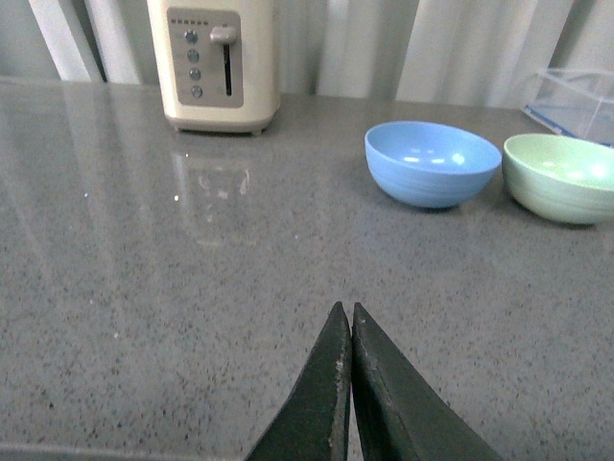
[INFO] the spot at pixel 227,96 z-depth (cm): 48.0
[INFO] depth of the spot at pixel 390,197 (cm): 40.4
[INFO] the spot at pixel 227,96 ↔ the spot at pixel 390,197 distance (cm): 24.3
